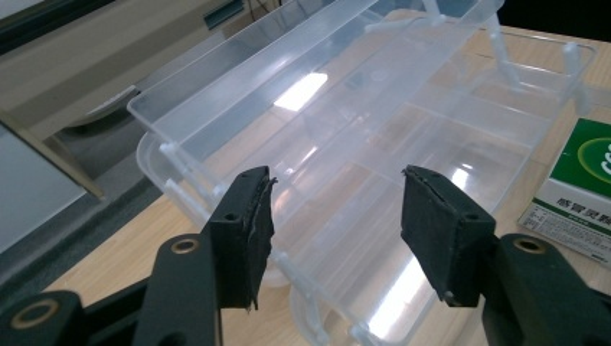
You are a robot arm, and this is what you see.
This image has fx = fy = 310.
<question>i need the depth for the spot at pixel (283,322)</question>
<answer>Maybe 301mm.</answer>
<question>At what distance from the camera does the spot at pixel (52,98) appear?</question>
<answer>1066mm or so.</answer>
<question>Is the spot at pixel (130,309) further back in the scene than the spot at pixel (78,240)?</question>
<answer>No.</answer>
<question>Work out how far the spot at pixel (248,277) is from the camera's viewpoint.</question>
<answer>Its depth is about 76mm.</answer>
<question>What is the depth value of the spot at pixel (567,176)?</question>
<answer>About 251mm.</answer>
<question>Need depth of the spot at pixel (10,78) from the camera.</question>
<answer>Estimated at 969mm.</answer>
